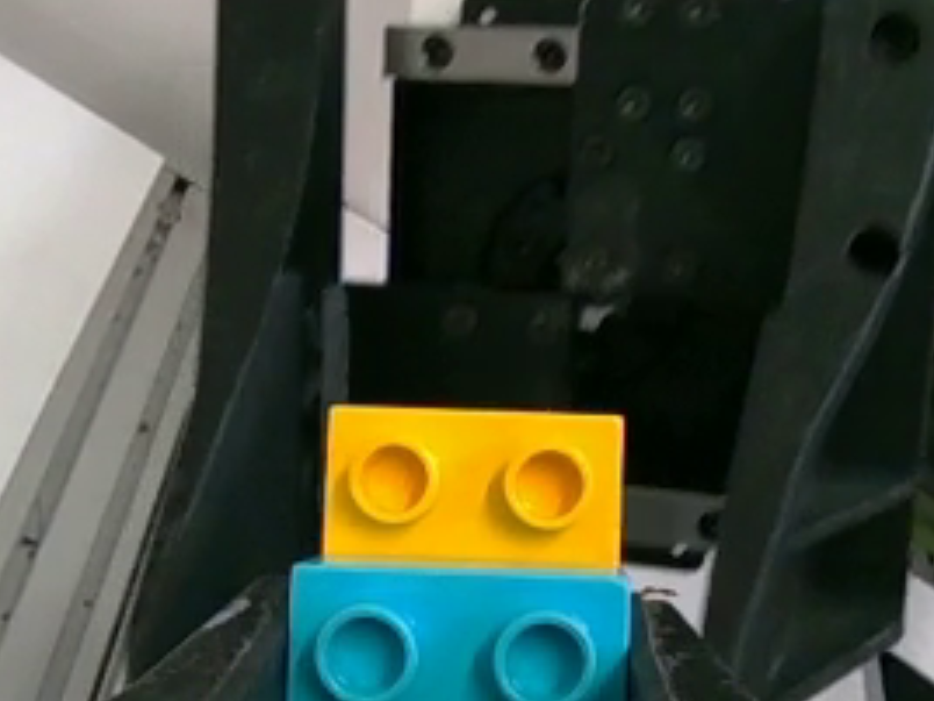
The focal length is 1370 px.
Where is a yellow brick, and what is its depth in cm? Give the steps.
Pixel: (465, 490)
Edges: (329, 482), (618, 492)
Size in pixels = √((618 − 329)² + (492 − 482)²) = 289 px
Physical size ≈ 3.1 cm
Distance from the camera = focal length × physical size / size in pixels = 1370 × 3.1 / 289 = 14.7 cm
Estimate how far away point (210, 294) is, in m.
0.214
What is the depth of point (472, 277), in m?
0.253
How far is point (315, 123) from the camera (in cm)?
22.2
